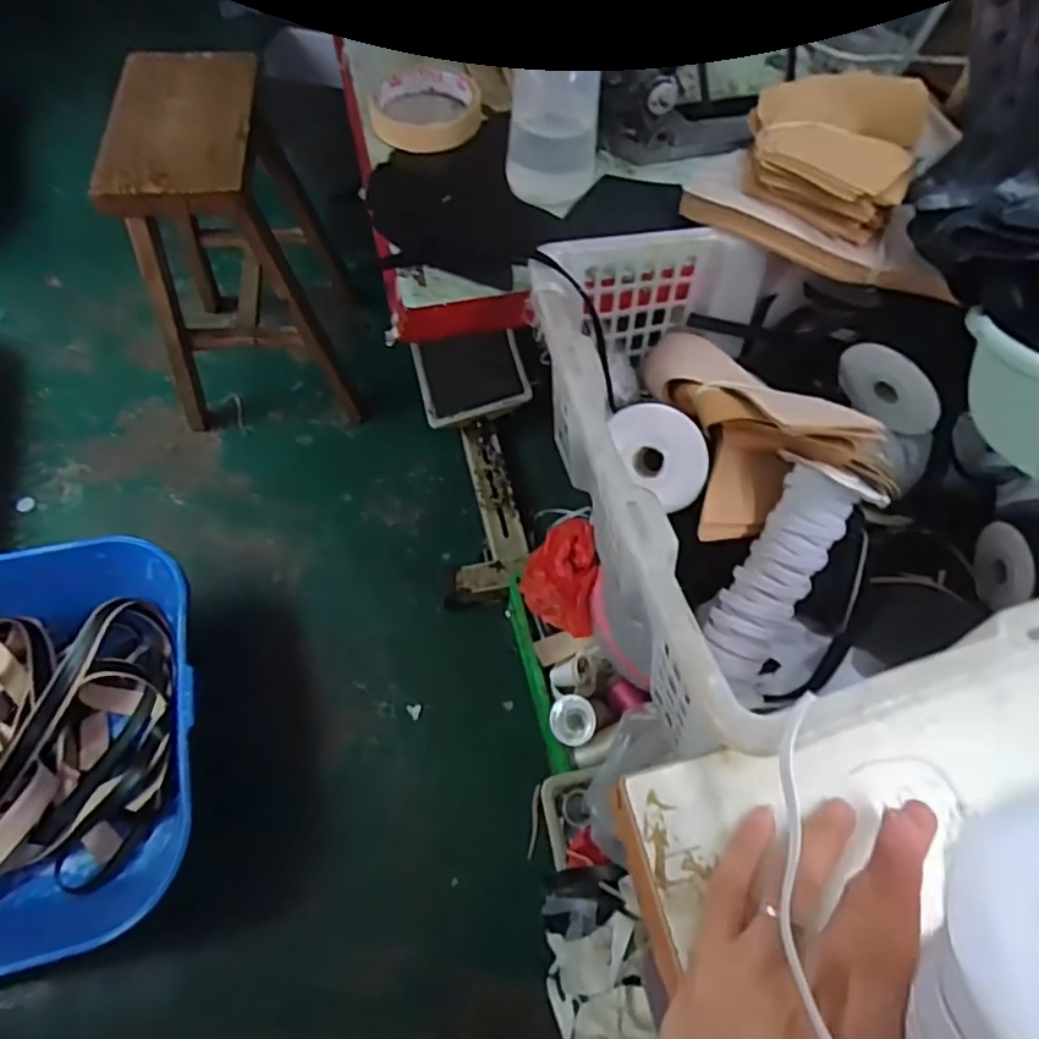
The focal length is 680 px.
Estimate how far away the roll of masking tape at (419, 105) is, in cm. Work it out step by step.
Edges: (370, 110), (482, 110)
Physical size ≈ 9.1 cm
Apparent size = 482 − 370 = 112 px
Depth = focal length × physical size ÷ apparent size = 680 × 9.1 ÷ 112 = 55.2 cm
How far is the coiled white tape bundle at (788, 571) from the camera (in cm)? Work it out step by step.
Edges: (857, 492), (736, 696)
Physical size ≈ 14.4 cm
Apparent size = √((857 − 736)² + (696 − 492)²) = 237 px
Depth = focal length × physical size ÷ apparent size = 680 × 14.4 ÷ 237 = 41.3 cm
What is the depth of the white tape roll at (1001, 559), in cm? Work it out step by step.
Edges: (1000, 518), (1000, 611)
Physical size ≈ 6.5 cm
Apparent size = 611 − 518 = 93 px
Depth = focal length × physical size ÷ apparent size = 680 × 6.5 ÷ 93 = 47.5 cm
